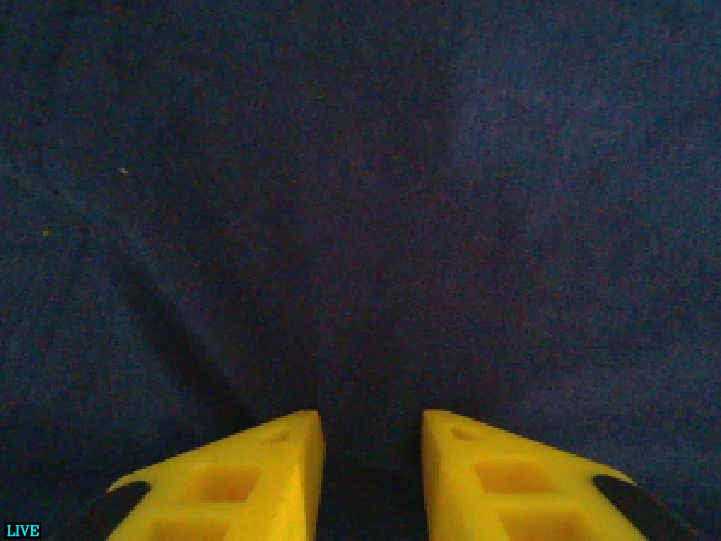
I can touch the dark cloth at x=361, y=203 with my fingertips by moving zero centimetres left, five centimetres up and one centimetre forward.
